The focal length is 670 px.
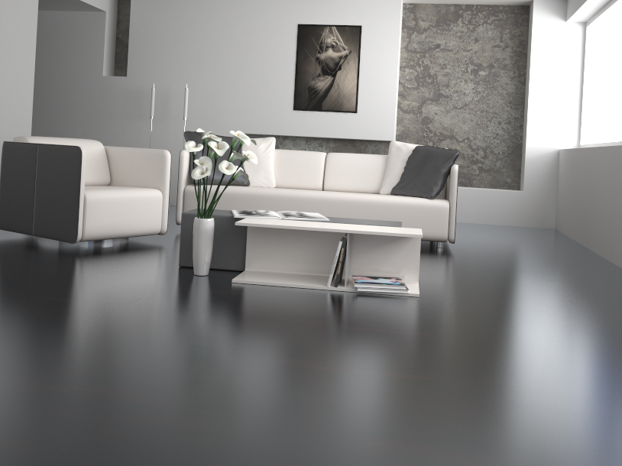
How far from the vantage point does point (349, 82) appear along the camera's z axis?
754cm

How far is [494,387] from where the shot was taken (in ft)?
7.08

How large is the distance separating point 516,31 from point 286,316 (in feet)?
18.9

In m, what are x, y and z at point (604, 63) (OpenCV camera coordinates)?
(3.17, -1.82, 7.03)

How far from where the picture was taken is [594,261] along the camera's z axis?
5.00 meters

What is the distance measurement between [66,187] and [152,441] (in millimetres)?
2966

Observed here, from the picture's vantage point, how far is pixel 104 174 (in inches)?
199

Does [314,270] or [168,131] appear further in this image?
[168,131]

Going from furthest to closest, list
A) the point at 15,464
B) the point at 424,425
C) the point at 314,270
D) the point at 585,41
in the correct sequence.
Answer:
the point at 585,41 > the point at 314,270 > the point at 424,425 > the point at 15,464

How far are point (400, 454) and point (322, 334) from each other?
3.34 ft

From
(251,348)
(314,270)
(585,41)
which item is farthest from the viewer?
(585,41)

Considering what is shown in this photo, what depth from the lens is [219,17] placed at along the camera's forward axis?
305 inches

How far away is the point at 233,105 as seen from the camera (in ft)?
25.7

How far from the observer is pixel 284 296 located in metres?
3.32

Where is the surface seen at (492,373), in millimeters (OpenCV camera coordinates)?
(603, 464, 2291)

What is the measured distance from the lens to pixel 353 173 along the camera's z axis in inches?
230

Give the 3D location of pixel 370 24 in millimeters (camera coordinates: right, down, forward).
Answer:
(673, -2365, 7436)

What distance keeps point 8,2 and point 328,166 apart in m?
3.40

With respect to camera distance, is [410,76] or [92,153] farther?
[410,76]

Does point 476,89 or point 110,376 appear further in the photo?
point 476,89

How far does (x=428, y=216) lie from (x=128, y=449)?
386 cm

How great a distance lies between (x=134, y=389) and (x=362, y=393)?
0.66m

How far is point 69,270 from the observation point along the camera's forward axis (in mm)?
3672
